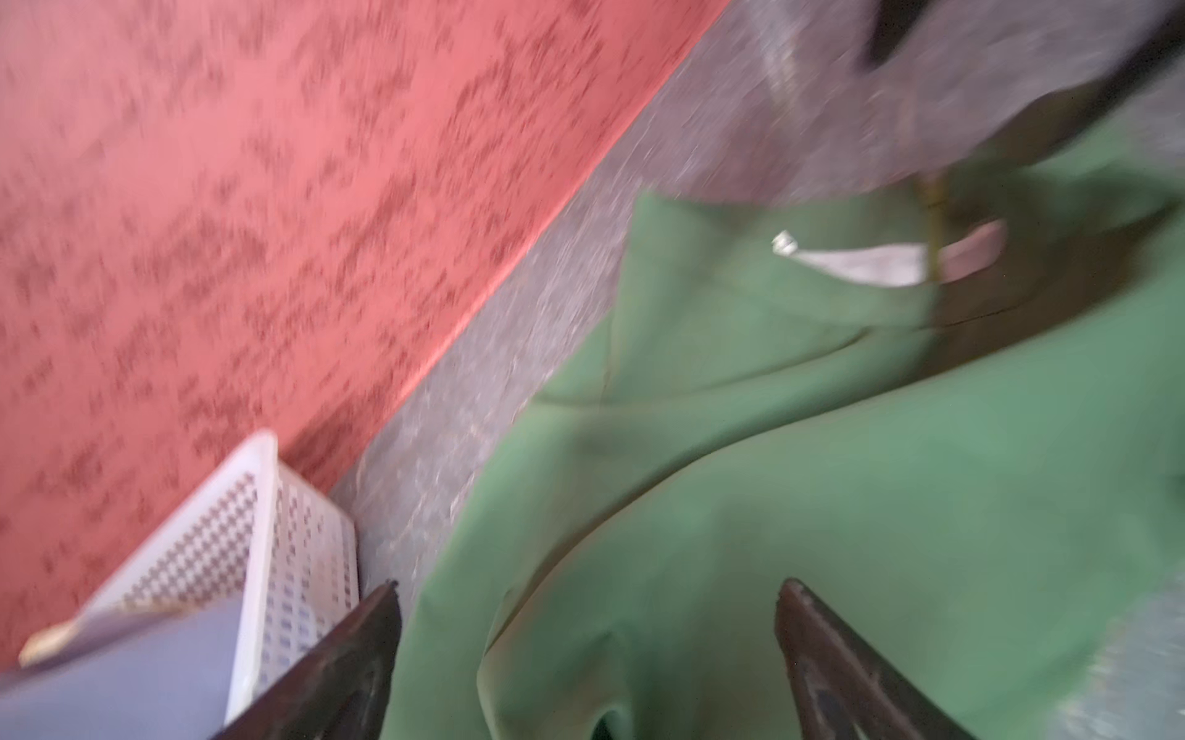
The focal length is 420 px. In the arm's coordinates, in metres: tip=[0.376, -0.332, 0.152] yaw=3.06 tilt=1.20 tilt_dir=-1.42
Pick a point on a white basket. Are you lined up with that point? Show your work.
White basket: at (257, 538)
Where the gripper would land if lowered vertically: (744, 659)
Gap right in the image: about -0.258 m
Gap up in the image: about 0.063 m
Image right, in the arm's axes = (cos(yaw), sin(yaw)) = (cos(3.06), sin(3.06)) = (-0.997, 0.082)
Image up, in the arm's axes = (-sin(yaw), cos(yaw)) = (-0.082, -0.997)
Move = gap right * image right + gap up * image up = -0.258 * (-0.997, 0.082) + 0.063 * (-0.082, -0.997) = (0.252, -0.084) m
New position = tip + move = (0.376, -0.332) + (0.252, -0.084) = (0.628, -0.416) m
Distance to move = sqrt(0.252^2 + (-0.084)^2) = 0.266 m
Lined up (within 0.02 m)? 0.266 >= 0.02, so no
